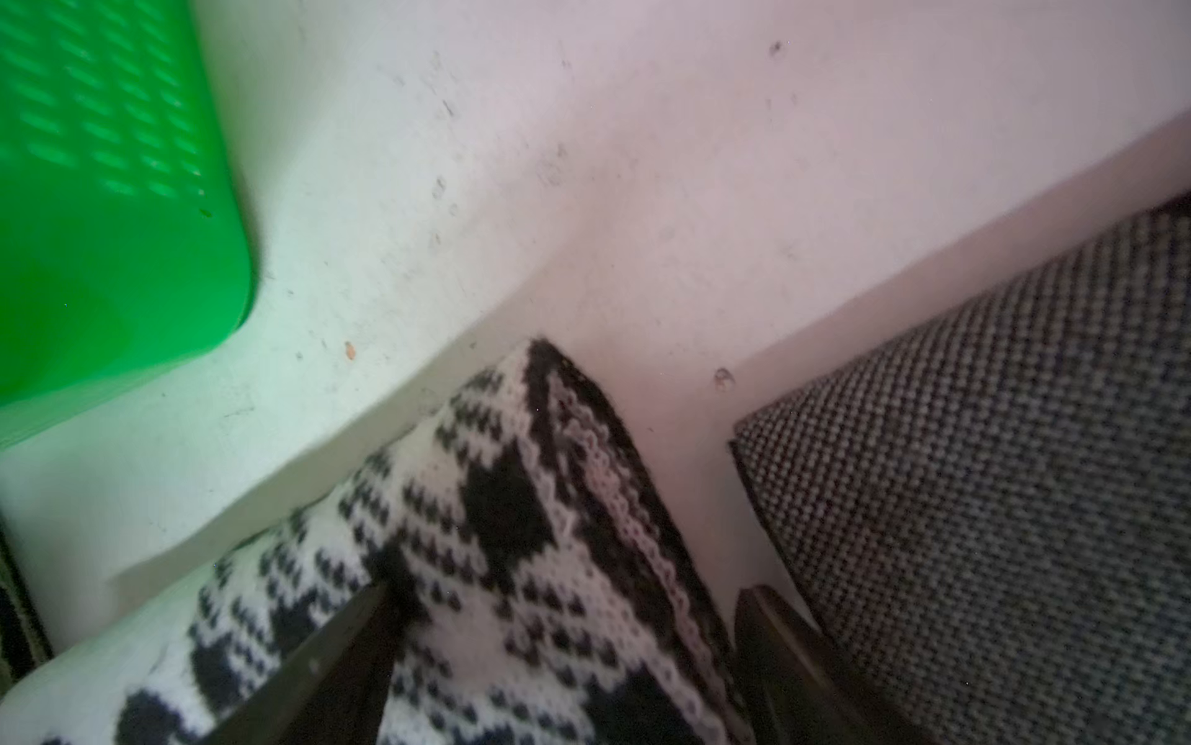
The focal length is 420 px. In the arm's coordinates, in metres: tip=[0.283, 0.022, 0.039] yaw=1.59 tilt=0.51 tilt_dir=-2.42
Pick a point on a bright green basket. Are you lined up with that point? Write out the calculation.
Bright green basket: at (126, 267)
Where the gripper would land: (582, 609)
Gap right in the picture ≈ -0.134 m
Gap up in the picture ≈ 0.076 m
Picture right, in the arm's axes = (cos(yaw), sin(yaw)) = (cos(1.59), sin(1.59)) = (-0.019, 1.000)
Picture up, in the arm's axes = (-sin(yaw), cos(yaw)) = (-1.000, -0.019)
Move = gap right × picture right + gap up × picture up = -0.134 × (-0.019, 1.000) + 0.076 × (-1.000, -0.019) = (-0.073, -0.135) m
New position = tip + move = (0.283, 0.022) + (-0.073, -0.135) = (0.210, -0.113) m
Length of the move = √((-0.073)² + (-0.135)²) = 0.153 m
Lined up (within 0.02 m)? 0.153 ≥ 0.02, so no
